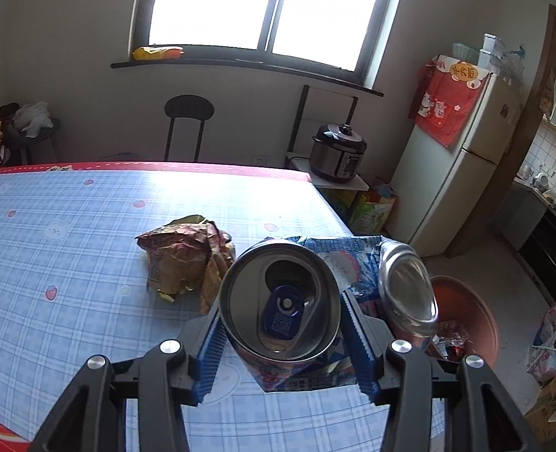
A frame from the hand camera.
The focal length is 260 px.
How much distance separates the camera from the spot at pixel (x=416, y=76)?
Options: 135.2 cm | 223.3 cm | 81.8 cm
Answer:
135.2 cm
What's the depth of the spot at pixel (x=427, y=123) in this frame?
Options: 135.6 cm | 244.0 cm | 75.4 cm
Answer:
135.6 cm
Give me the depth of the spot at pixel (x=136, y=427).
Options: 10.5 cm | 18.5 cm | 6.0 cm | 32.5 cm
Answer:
18.5 cm
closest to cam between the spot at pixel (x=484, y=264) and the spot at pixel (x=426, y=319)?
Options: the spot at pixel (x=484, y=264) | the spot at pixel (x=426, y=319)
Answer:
the spot at pixel (x=426, y=319)
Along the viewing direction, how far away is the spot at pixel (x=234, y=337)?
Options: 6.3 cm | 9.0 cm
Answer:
9.0 cm
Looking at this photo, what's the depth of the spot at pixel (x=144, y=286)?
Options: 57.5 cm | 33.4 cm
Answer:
33.4 cm
